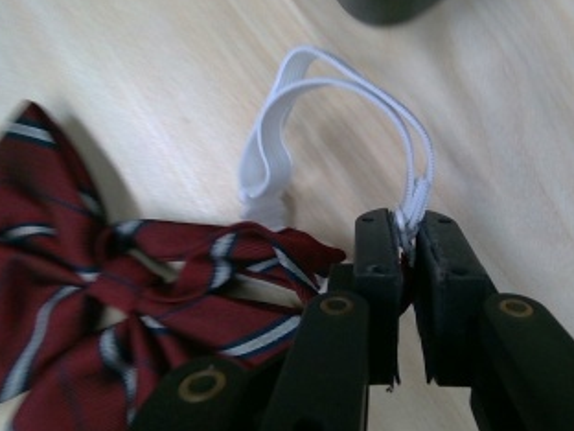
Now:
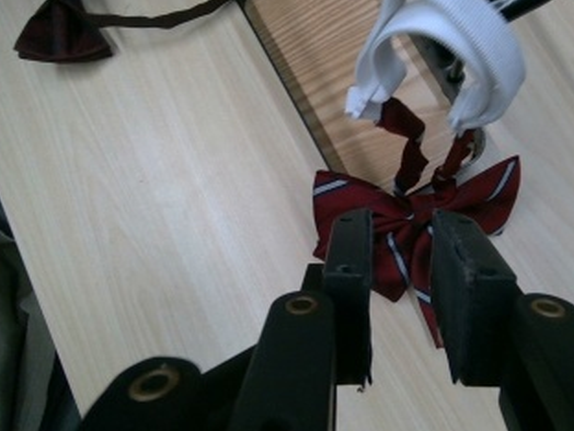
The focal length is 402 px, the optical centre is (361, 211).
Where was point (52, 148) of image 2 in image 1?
out of view
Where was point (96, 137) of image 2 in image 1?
out of view
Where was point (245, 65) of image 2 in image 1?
out of view
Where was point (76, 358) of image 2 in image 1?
out of view
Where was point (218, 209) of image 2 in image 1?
[78, 49]
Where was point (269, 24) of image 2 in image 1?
out of view
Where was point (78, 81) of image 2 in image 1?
out of view
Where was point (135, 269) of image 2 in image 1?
out of view
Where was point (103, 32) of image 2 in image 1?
out of view
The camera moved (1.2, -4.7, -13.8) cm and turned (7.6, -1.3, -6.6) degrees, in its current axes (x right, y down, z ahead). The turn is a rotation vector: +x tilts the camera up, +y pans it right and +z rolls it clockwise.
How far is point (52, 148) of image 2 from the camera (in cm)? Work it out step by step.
Match in image 1: out of view, so can't triangulate
Depth ≈ 30.0 cm
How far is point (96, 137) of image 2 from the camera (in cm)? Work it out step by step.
Match in image 1: out of view, so can't triangulate
Depth ≈ 30.0 cm
